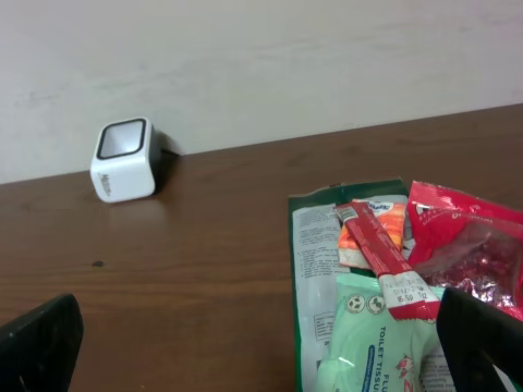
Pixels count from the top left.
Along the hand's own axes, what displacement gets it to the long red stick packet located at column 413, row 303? right: 96 mm / down: 77 mm / forward: 95 mm
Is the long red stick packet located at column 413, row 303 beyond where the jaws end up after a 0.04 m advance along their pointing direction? yes
